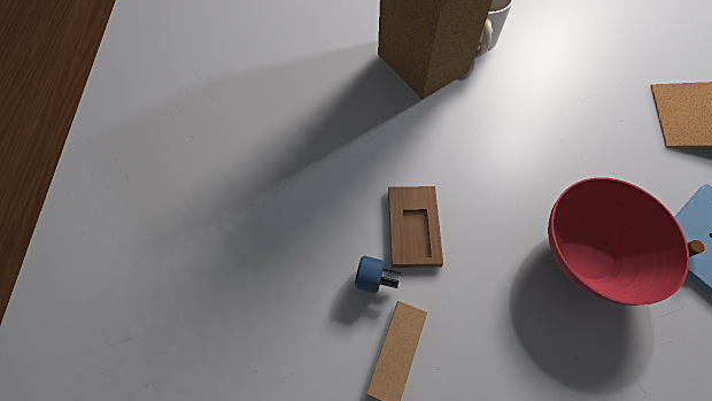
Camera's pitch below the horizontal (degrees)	66
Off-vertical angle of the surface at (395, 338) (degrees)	90
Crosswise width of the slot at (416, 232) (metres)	0.026
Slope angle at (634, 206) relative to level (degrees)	67
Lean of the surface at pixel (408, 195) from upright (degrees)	90
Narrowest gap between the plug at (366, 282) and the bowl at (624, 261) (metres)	0.140
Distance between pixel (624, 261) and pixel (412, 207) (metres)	0.216
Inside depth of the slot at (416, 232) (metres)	0.006
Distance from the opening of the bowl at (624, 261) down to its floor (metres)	0.056
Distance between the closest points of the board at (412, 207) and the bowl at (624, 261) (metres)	0.100
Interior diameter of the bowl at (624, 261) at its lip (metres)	0.115
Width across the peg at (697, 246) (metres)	0.013
